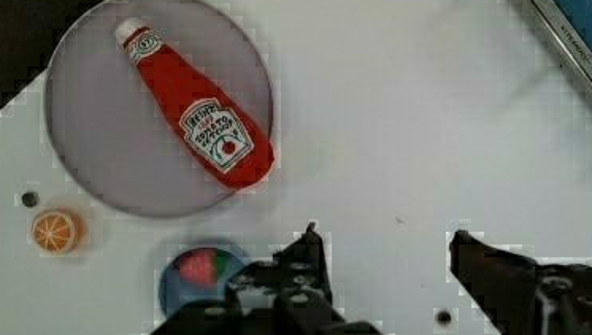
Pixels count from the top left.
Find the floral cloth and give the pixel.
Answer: floral cloth not visible
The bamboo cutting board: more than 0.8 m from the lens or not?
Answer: no bamboo cutting board in view
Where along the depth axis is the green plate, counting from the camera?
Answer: not found
Locate the blue dish and estimate the distance from the camera (metres).
Answer: <189, 277>, 0.507 m
Report the depth value at point <451, 327>.
Answer: roughly 0.548 m
Tell me if the plate near <86, 113> is nearer to the camera than 1 m.
Answer: yes
For this image, determine the depth of the orange slice.
Answer: roughly 0.533 m
